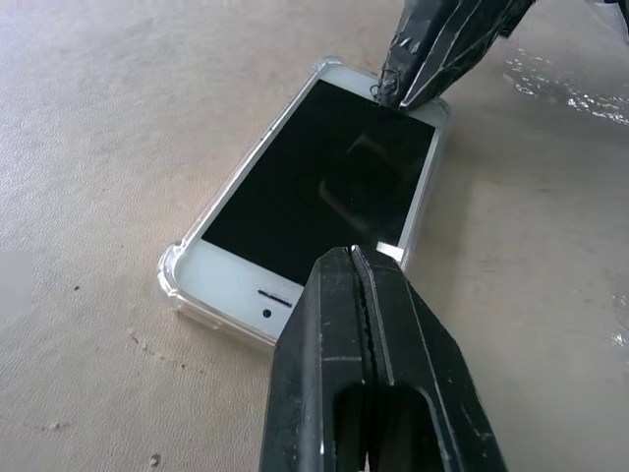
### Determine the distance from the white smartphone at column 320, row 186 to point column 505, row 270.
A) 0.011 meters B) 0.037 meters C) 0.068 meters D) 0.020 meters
C) 0.068 meters

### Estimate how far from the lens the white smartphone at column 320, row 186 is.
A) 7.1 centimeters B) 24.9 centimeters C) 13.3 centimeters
C) 13.3 centimeters

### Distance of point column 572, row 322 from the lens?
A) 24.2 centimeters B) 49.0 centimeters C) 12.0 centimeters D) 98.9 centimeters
C) 12.0 centimeters

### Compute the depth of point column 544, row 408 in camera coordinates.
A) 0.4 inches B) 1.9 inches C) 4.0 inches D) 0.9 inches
C) 4.0 inches

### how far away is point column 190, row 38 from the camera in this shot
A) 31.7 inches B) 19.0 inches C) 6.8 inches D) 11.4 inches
C) 6.8 inches

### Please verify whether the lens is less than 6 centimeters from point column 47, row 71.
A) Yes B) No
B) No

